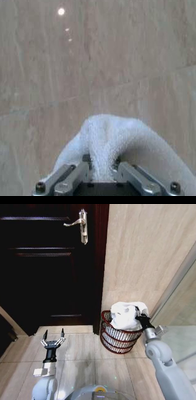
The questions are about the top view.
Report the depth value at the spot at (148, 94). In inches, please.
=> 13.6 in.
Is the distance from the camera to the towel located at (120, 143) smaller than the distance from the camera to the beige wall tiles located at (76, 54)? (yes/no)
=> Yes.
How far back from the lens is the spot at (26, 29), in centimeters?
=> 33.7 cm.
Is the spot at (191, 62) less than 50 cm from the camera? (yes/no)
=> Yes.
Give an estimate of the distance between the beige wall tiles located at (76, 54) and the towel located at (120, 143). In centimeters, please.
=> 18.9 cm.
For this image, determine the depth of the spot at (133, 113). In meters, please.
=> 0.343 m.
